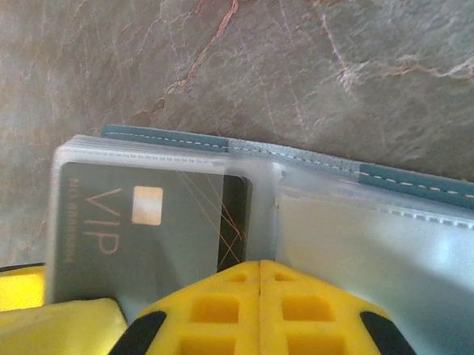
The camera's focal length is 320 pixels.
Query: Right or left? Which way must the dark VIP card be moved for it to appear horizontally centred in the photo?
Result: right
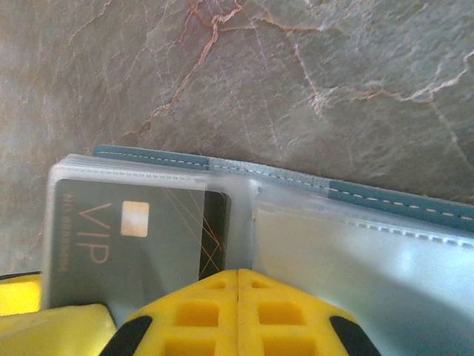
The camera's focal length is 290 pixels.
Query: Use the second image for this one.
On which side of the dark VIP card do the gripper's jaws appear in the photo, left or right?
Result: right
